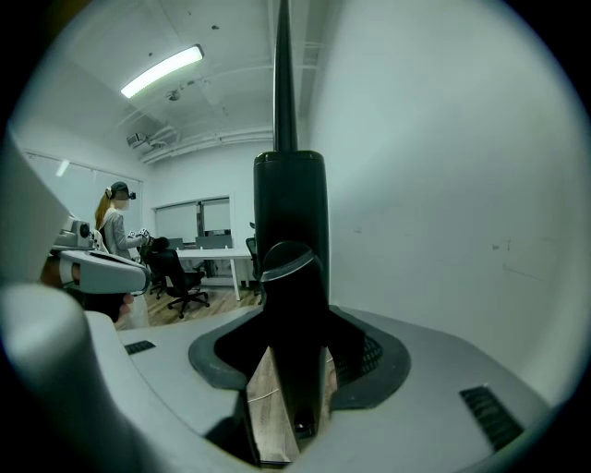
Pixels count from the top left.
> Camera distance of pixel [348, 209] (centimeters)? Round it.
The depth is 97 centimeters.
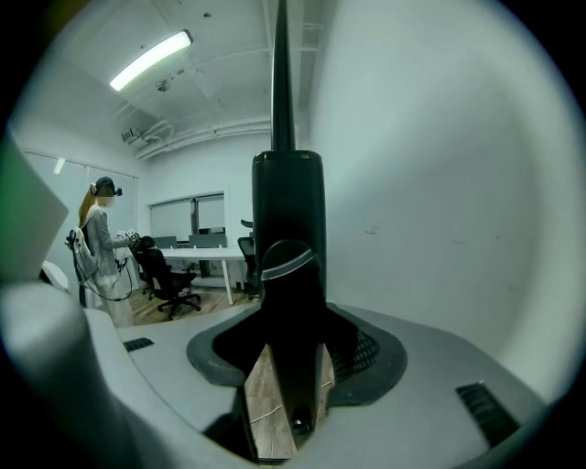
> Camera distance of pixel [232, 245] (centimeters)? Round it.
The depth is 237 centimeters.
